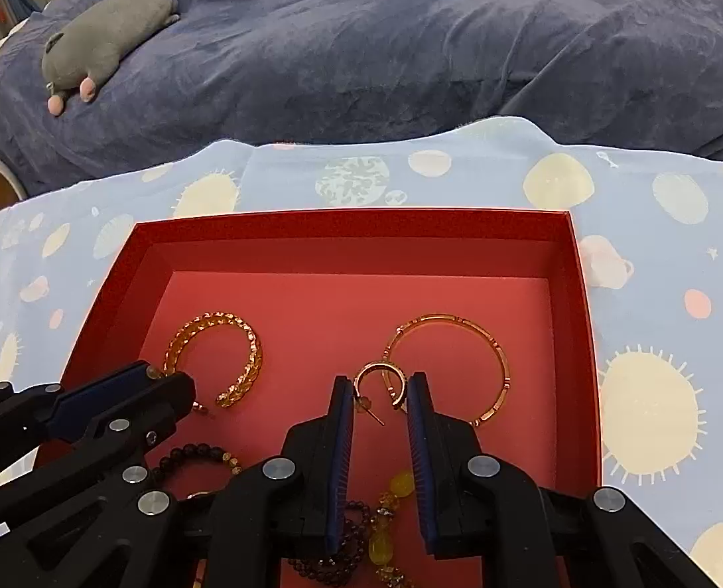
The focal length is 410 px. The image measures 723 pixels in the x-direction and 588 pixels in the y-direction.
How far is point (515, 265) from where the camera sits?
195 mm

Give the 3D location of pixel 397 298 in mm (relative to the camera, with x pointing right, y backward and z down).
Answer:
(19, -212, 2)

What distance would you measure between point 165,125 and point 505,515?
2.852 ft

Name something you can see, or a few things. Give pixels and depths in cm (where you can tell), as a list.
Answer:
- yellow stone bracelet (412, 573)
- gold hoop earring (379, 383)
- thin gold bangle (449, 367)
- red box (353, 231): 19.9 cm
- light blue planet-print cloth (711, 340): 15.8 cm
- braided gold bangle (217, 367)

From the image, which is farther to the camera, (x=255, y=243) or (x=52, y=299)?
(x=52, y=299)

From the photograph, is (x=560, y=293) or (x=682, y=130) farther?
(x=682, y=130)

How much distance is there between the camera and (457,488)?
0.245ft

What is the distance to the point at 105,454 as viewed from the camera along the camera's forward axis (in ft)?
0.291

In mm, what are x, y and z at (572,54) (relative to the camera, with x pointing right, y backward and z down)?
(332, -511, -384)

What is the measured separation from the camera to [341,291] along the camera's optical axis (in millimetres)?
221

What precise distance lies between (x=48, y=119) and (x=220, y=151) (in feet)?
2.866

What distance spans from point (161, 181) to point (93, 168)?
0.701 meters

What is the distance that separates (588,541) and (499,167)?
238 millimetres

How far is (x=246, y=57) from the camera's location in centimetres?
63.4

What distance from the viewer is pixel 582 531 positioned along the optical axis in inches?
2.44

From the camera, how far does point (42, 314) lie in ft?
0.897

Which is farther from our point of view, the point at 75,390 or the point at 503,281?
the point at 503,281

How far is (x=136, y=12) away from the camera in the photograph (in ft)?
2.468
